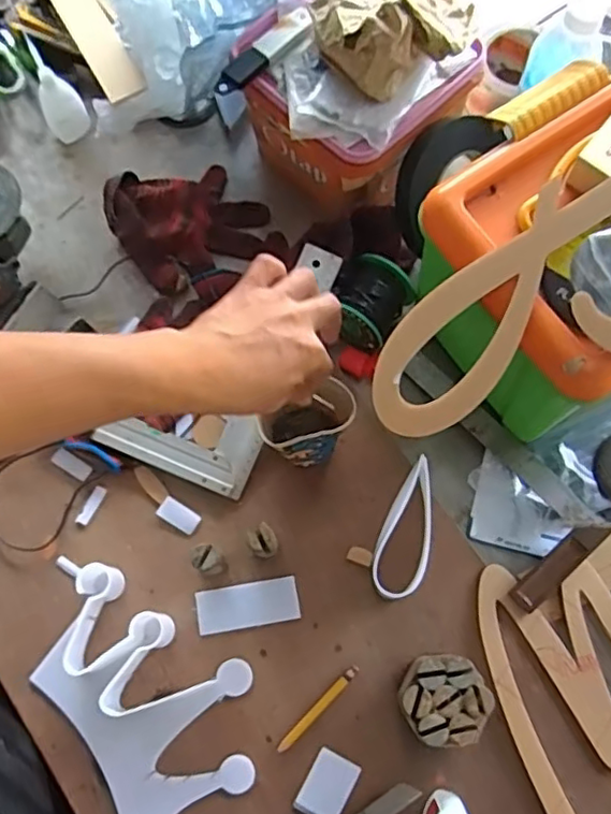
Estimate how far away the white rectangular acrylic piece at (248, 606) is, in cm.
60.0
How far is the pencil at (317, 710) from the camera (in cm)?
57.7
